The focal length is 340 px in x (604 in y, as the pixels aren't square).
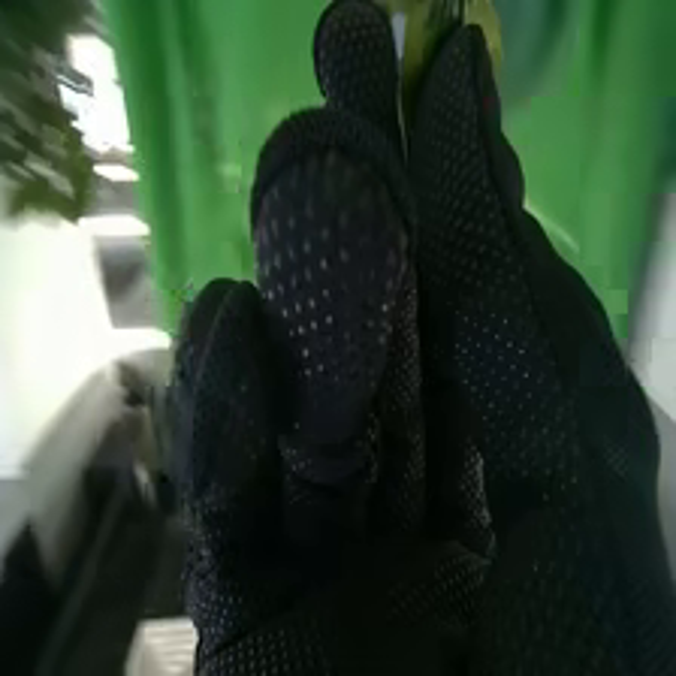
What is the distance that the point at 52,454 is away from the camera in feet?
6.410

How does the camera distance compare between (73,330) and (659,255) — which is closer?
(659,255)

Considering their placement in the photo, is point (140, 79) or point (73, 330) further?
point (73, 330)

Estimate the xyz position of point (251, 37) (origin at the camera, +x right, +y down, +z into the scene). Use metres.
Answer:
(-0.280, -0.525, 1.062)

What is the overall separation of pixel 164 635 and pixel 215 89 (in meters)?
1.580

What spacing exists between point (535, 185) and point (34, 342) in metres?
2.527

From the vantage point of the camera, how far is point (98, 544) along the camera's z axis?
197.1 cm

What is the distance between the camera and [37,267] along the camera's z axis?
1947 millimetres

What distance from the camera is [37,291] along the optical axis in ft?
6.362

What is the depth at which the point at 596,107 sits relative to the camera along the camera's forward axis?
1.094 m

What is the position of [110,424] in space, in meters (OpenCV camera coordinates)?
(-1.607, 0.346, 2.352)

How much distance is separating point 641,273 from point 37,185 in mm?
2953

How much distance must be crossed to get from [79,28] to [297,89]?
1.649 meters

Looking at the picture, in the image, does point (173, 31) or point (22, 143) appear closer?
point (173, 31)

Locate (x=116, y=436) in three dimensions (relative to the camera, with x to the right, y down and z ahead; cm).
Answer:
(-154.4, 38.8, 232.1)

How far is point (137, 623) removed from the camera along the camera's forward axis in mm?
1850

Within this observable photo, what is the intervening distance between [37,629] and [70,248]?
1251 millimetres

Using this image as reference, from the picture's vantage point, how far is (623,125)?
109.8cm

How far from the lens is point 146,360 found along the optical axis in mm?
2391

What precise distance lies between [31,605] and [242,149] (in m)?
1.923

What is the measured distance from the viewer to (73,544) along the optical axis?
2084mm
